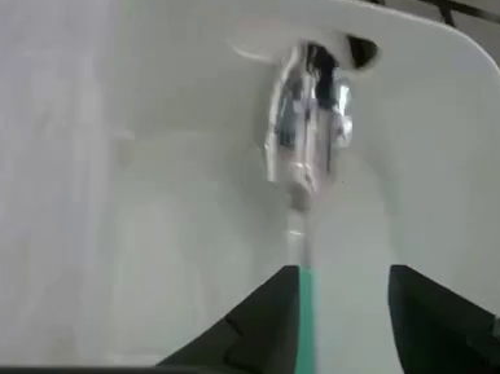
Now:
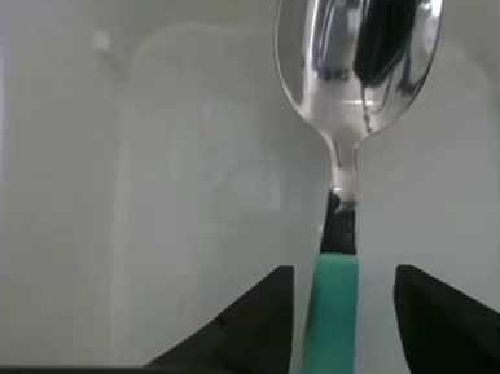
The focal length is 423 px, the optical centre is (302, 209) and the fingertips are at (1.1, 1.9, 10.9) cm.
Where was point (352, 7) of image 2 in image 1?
[296, 100]
